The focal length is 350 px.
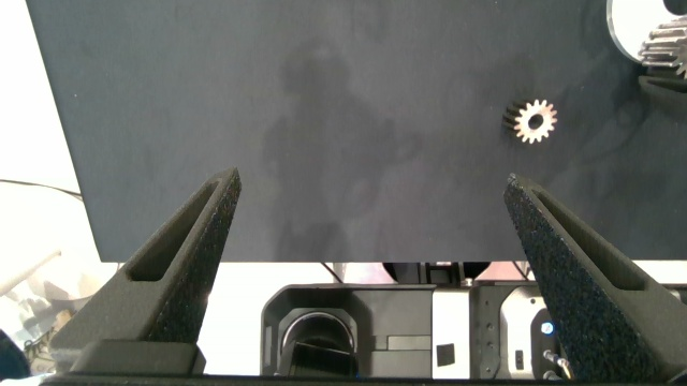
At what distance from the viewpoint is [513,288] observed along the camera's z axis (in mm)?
512

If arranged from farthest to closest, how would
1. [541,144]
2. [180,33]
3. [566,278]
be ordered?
1. [541,144]
2. [180,33]
3. [566,278]

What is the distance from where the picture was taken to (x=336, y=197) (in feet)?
1.252

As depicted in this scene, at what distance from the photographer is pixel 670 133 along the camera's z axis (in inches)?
14.67

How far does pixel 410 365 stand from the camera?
0.472m

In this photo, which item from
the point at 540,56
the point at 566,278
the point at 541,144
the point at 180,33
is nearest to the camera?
the point at 566,278

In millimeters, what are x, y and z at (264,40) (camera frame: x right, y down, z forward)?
(-73, -141, 320)

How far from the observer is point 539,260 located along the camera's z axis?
104mm

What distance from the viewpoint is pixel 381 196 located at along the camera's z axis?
384mm

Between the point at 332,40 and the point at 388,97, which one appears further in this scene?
the point at 388,97

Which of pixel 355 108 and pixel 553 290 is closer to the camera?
pixel 553 290

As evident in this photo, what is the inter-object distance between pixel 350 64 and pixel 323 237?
188mm

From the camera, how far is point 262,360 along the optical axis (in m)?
0.464

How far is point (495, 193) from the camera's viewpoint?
38.9 centimetres

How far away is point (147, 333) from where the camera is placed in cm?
6.6

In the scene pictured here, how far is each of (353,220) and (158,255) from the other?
312mm

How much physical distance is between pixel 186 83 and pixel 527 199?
32.0 cm

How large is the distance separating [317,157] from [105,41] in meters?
0.219

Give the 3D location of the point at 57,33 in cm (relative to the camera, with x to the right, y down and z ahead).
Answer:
(-25.5, -14.2, 30.8)

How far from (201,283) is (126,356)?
3.1cm

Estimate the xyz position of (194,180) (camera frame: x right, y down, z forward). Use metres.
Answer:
(-0.156, -0.012, 0.364)

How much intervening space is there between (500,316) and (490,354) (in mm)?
57

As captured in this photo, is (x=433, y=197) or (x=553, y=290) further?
(x=433, y=197)
